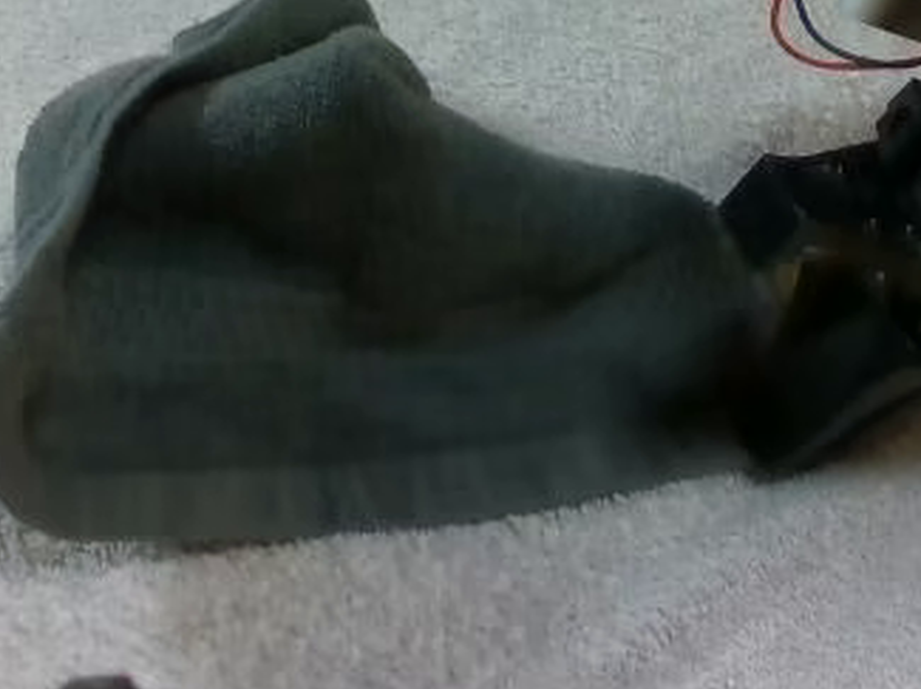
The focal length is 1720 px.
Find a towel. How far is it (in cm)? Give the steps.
Location: (304, 307)
Edge pixels: (14, 273), (704, 201)
Size in pixels = sqrt((704 - 14)^2 + (273 - 201)^2) = 694 px
True size ≈ 15.6 cm
Distance = focal length * true size / size in pixels = 1720 * 15.6 / 694 = 38.7 cm
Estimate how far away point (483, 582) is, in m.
0.371
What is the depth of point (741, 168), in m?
0.449
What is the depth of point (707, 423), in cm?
39.8
